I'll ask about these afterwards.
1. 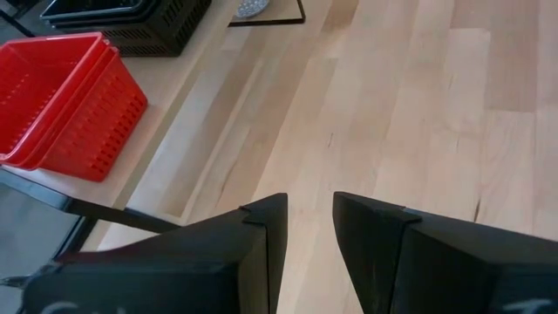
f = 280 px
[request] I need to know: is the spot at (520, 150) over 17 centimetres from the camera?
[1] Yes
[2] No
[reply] [1]
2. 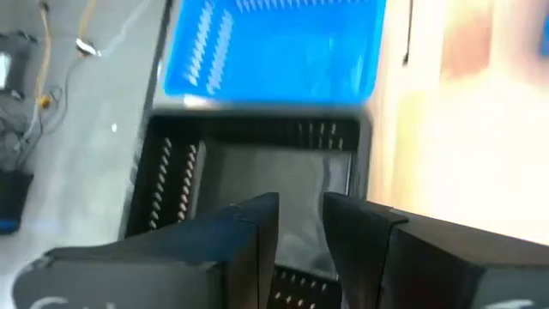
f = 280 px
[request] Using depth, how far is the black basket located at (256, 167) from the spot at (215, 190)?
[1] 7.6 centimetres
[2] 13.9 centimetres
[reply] [1]
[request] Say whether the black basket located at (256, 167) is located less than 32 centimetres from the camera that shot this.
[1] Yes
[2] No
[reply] [2]
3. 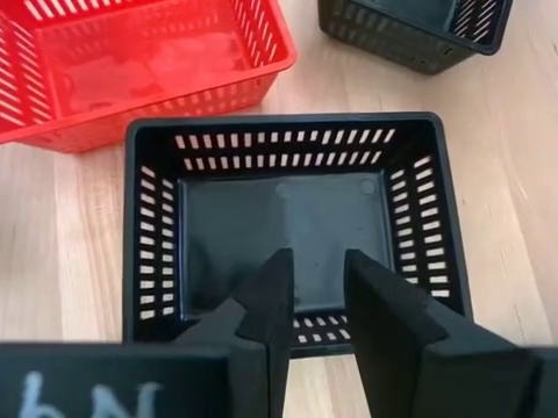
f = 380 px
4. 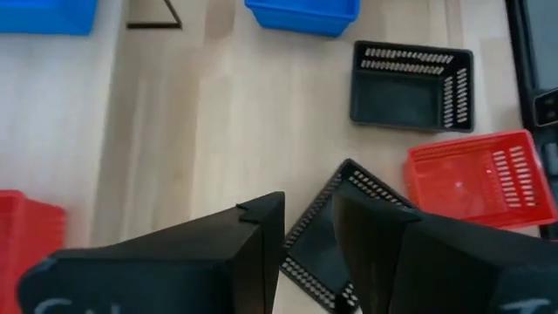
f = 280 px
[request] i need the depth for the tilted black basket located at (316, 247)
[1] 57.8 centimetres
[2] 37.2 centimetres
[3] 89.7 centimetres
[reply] [2]
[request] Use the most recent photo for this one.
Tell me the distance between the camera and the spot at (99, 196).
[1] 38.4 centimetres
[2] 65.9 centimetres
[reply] [1]
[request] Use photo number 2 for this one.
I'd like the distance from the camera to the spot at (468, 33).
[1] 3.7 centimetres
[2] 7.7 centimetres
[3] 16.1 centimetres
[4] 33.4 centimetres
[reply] [4]
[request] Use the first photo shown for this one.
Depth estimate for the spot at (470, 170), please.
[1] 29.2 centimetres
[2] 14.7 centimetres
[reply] [1]
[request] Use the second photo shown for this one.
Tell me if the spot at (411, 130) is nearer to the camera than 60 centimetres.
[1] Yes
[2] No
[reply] [1]
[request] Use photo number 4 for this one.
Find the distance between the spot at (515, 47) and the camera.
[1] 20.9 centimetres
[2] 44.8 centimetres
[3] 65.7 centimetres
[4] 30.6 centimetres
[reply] [2]
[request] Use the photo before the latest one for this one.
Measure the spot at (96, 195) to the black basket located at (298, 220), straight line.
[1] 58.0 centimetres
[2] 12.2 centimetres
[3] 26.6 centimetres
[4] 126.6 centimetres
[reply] [2]
